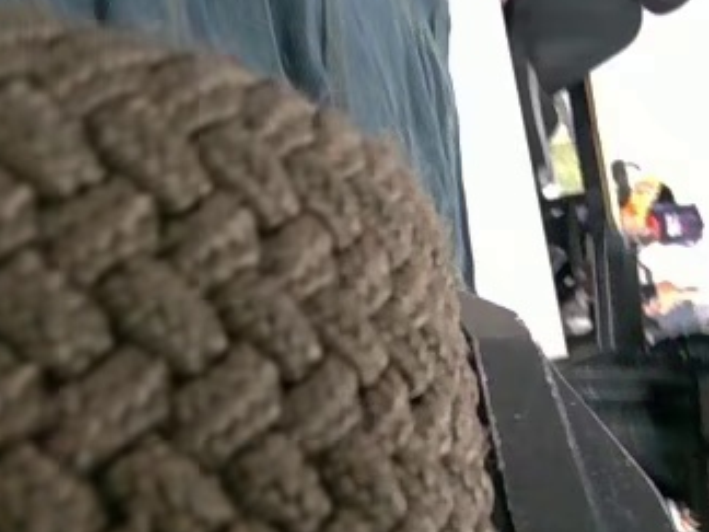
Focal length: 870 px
Q: pixel (489, 42) further from lens than pixel (287, 430)
Answer yes or no.
A: Yes
Q: Report the depth value at pixel (379, 244). (Unit: inches) Reply in plain English.
A: In this image, the depth of pixel (379, 244) is roughly 2.4 in.
Q: whats closer to the camera pixel (460, 149) or pixel (381, 270)
Reply in plain English.
A: Weighing pixel (460, 149) against pixel (381, 270) for camera distance, the nearer is pixel (381, 270).
Q: Work out how far pixel (193, 443) is from pixel (287, 430). (Unit: inches) Reply in plain English.
A: The real-world distance between pixel (193, 443) and pixel (287, 430) is approximately 0.2 in.
Q: What's the distance between pixel (489, 42) and pixel (381, 270) in inches? Reply in plain English.
A: The vector from pixel (489, 42) to pixel (381, 270) has a length of 25.3 in.
Q: Is pixel (193, 443) less than 4 in from the camera? Answer yes or no.
A: Yes
Q: Tell me the distance from the viewpoint to pixel (397, 222). (Unit: inches) Reply in plain English.
A: The distance from the camera to pixel (397, 222) is 2.5 in.
